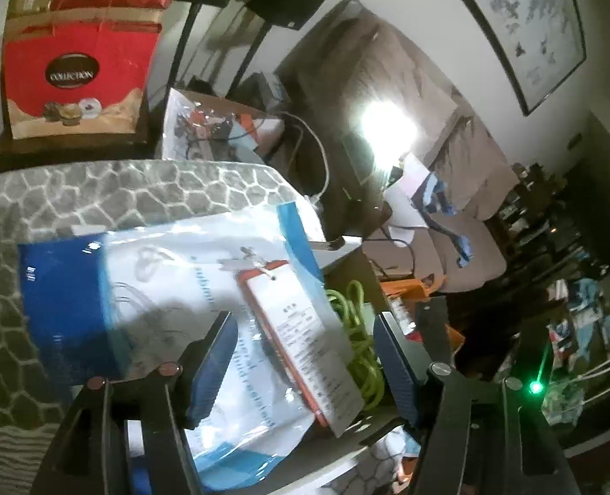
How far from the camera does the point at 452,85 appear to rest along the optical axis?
0.99 meters

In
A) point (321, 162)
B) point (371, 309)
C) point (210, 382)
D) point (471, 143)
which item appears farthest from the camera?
point (471, 143)

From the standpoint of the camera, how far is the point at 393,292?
0.49 meters

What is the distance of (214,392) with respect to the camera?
84 millimetres

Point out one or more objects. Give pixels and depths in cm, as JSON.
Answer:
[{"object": "white-and-blue mask bag", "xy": [135, 281], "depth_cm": 12.2}, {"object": "orange-edged clothing tag", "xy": [303, 350], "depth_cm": 17.1}]

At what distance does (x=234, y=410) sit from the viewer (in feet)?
0.42

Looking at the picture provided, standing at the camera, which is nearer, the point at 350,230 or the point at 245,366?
the point at 245,366

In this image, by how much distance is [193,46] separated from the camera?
0.67 m

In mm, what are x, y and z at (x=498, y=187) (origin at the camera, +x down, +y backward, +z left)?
(-450, -1547, -1428)

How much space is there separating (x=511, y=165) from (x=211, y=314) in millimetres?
2850

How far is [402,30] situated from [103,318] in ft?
4.14

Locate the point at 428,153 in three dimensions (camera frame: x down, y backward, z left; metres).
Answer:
(-0.435, -1.080, -0.569)

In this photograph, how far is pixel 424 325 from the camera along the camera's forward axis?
1.590ft

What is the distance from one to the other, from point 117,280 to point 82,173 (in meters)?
0.17

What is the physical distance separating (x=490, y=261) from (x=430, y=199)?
2.769 ft

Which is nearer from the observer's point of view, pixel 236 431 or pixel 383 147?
pixel 236 431

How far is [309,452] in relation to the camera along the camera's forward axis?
0.534ft

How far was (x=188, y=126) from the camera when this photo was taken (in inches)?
20.79
